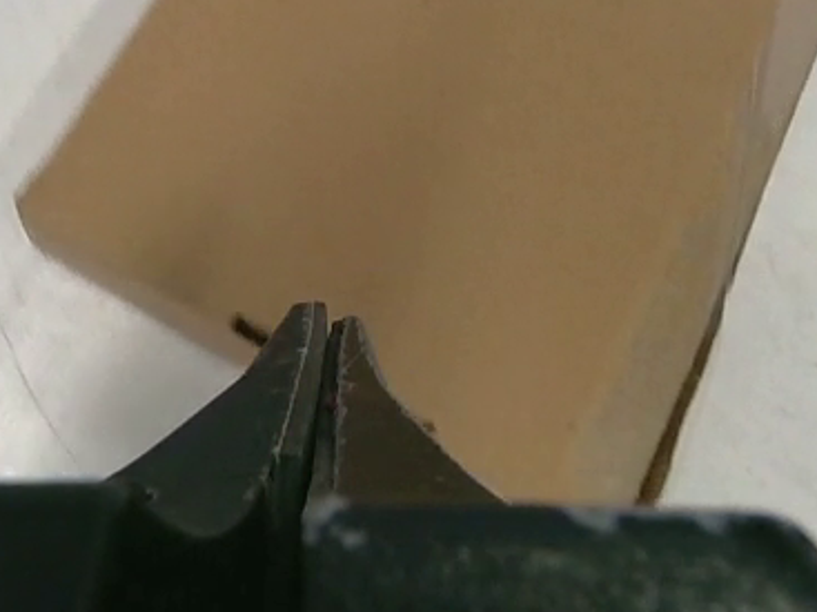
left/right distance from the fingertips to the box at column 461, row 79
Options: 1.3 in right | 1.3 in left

1.3 in right

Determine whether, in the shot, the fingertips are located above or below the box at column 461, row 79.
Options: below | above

below

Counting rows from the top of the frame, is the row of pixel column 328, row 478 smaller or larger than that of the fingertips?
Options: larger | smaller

larger

